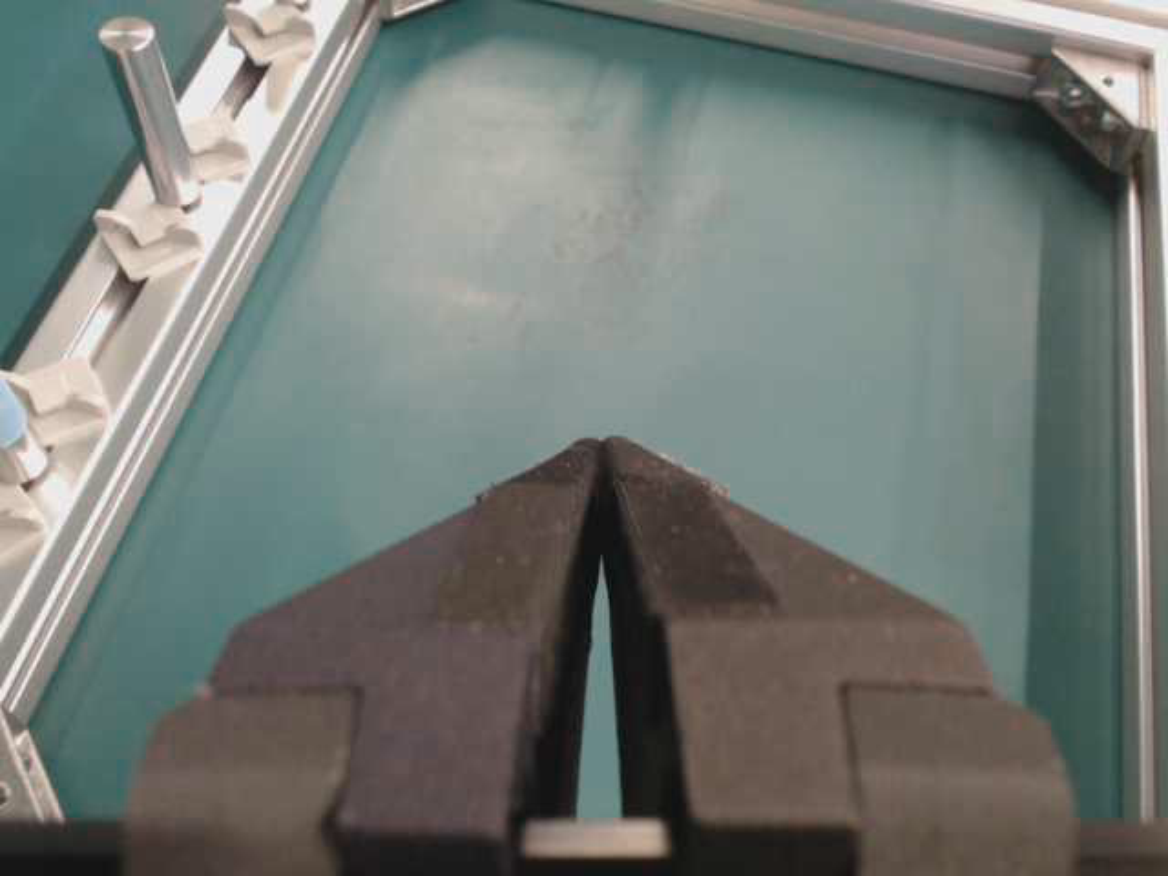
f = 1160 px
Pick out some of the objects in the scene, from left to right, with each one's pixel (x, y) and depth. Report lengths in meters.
silver metal rod: [139, 70]; 0.260 m
aluminum profile frame: [156, 342]; 0.277 m
silver metal rod: [1136, 500]; 0.291 m

